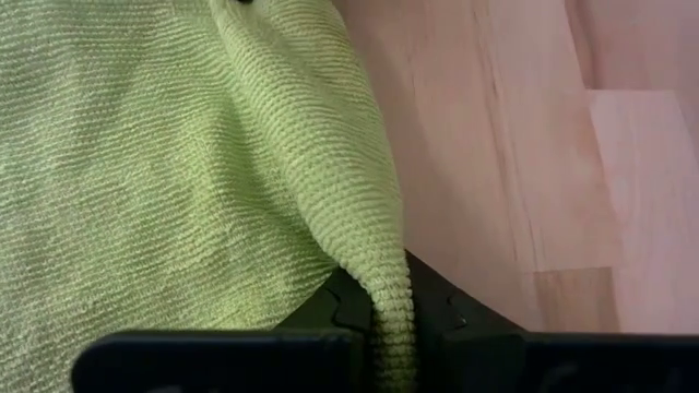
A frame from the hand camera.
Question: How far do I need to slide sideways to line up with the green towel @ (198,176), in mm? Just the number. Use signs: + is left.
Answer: 55

